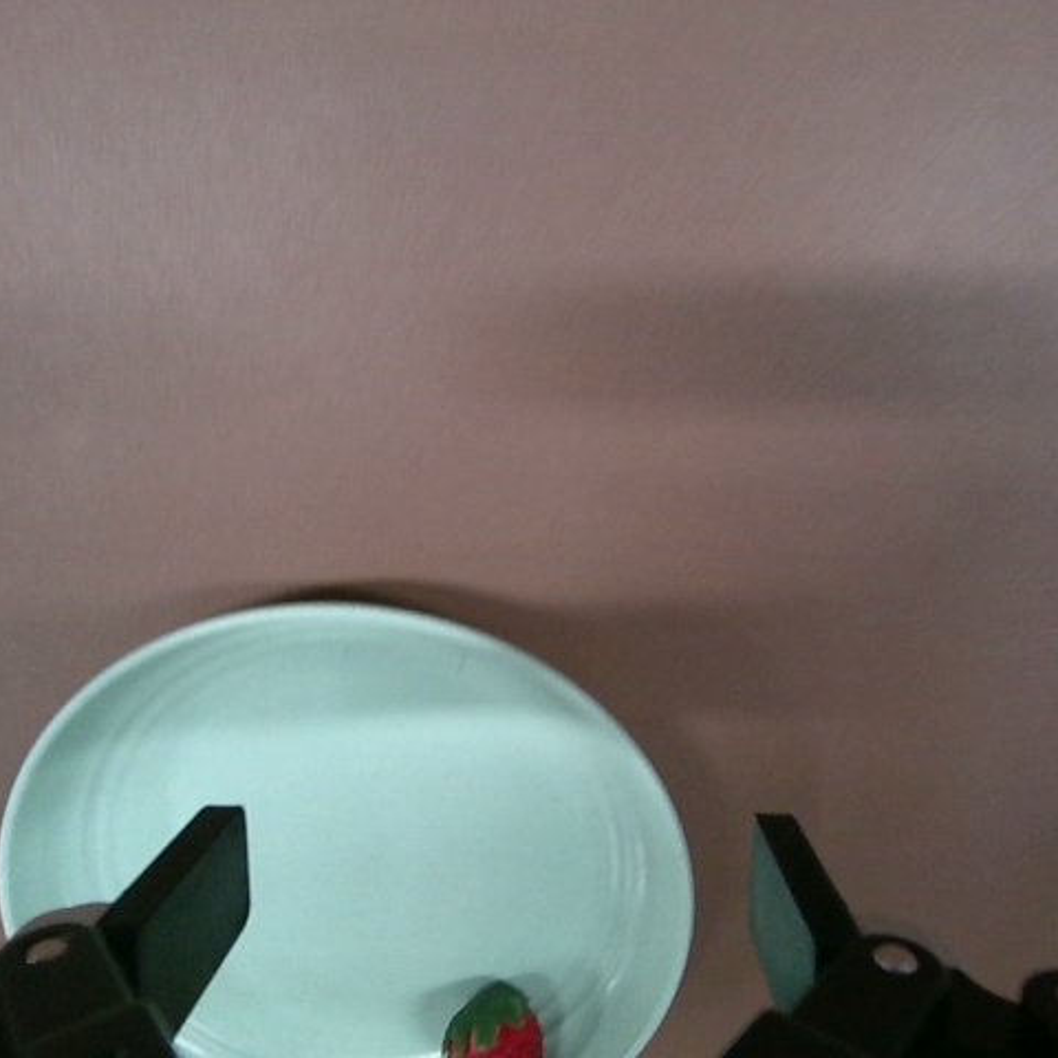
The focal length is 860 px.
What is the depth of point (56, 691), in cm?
25.0
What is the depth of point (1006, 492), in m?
0.238
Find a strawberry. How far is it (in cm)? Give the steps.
Pixel: (494, 1028)
Opposite edges: (452, 1019), (538, 1019)
Apparent size = 538 − 452 = 86 px
True size ≈ 2.8 cm
Distance from the camera = focal length × true size / apparent size = 860 × 2.8 / 86 = 28.0 cm
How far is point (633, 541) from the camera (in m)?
0.240
